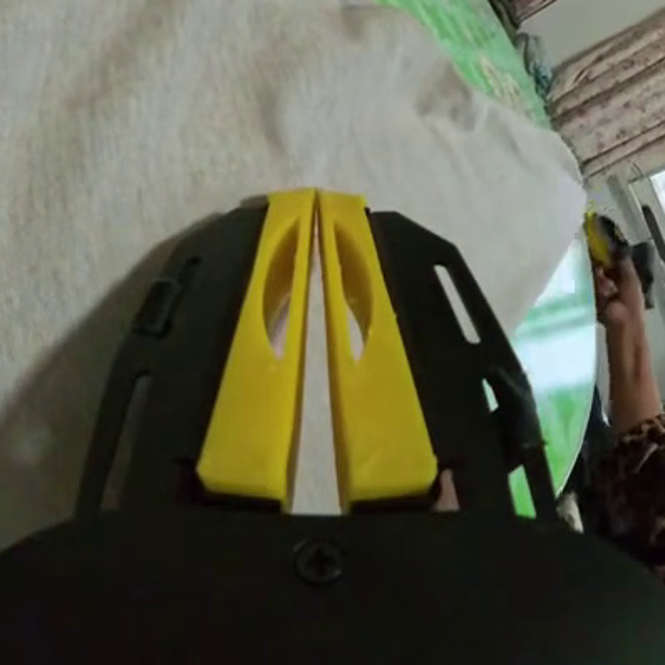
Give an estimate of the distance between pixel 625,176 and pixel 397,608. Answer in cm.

340.7 centimeters.

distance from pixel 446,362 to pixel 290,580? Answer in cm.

4.5 centimeters.

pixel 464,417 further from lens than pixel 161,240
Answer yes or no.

No.

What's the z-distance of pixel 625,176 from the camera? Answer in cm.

267.2 centimeters.

